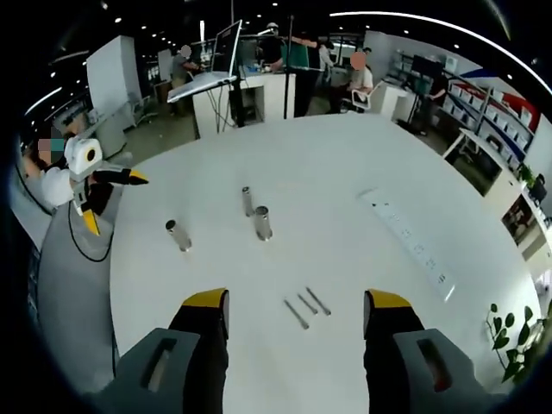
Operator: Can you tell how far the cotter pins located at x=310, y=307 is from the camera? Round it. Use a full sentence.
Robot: The distance between the lens and the cotter pins located at x=310, y=307 is 9 in.
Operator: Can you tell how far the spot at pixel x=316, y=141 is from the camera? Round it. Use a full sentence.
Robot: The distance between the lens and the spot at pixel x=316, y=141 is 21 in.
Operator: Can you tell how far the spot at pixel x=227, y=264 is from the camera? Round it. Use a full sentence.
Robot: The distance between the lens and the spot at pixel x=227, y=264 is 11 in.
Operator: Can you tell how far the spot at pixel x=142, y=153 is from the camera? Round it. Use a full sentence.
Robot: The distance between the lens and the spot at pixel x=142, y=153 is 77 in.
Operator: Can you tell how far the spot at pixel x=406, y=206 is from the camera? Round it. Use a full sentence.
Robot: The distance between the lens and the spot at pixel x=406, y=206 is 15 in.
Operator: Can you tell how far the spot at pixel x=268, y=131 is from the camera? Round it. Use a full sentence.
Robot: The distance between the lens and the spot at pixel x=268, y=131 is 22 in.
